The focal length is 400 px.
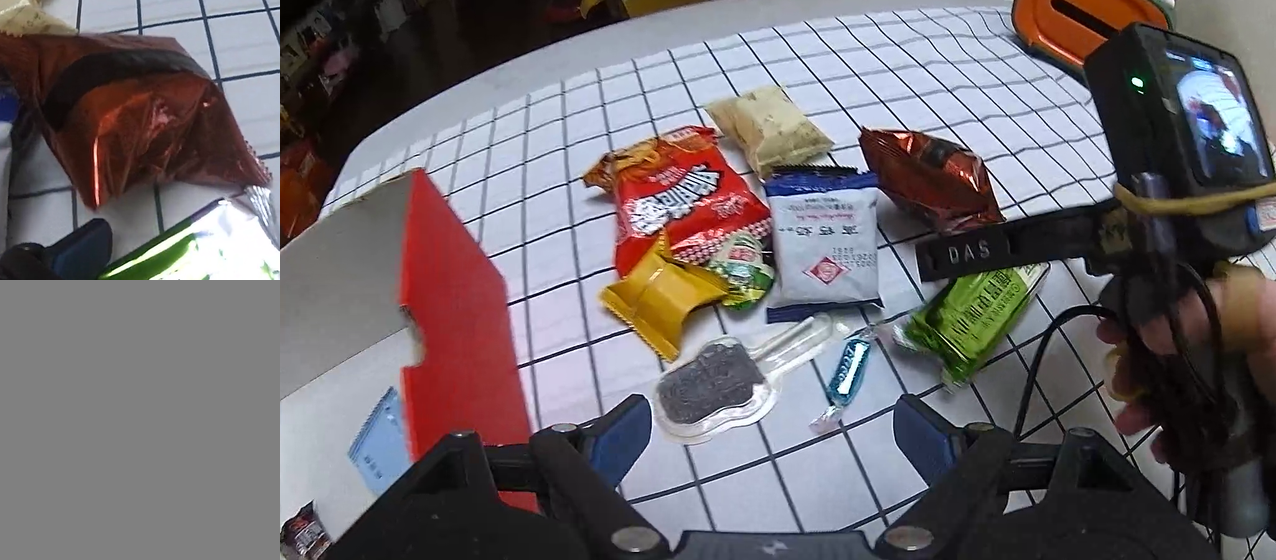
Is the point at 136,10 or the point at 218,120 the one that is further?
the point at 136,10

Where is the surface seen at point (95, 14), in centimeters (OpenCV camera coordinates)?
(-3.1, -7.8, 24.4)

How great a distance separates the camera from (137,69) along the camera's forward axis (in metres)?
0.135

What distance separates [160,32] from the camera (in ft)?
0.744

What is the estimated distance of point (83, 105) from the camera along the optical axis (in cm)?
12.7

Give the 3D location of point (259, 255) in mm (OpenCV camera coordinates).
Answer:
(40, 40, 129)

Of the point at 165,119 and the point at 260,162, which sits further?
the point at 260,162

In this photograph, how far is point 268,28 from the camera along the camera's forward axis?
21.5 centimetres

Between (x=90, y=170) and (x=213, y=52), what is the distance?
123 mm

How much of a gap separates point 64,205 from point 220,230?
80mm

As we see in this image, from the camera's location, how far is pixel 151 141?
133mm

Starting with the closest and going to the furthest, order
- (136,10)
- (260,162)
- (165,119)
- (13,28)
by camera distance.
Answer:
(165,119) < (260,162) < (13,28) < (136,10)

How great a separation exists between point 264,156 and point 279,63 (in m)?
0.057

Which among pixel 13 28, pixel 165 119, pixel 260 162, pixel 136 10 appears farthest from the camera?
pixel 136 10

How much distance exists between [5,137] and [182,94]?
72 millimetres

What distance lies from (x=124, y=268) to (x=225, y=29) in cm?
14.7

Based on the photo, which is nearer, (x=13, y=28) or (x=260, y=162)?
(x=260, y=162)

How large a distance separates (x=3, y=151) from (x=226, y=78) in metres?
0.117

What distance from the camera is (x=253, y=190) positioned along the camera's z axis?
0.170 m

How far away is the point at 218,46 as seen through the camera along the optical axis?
215 millimetres

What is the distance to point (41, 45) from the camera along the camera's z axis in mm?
144

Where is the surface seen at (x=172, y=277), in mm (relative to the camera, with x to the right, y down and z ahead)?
(10, 46, 130)

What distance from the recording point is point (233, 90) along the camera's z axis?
7.84 inches
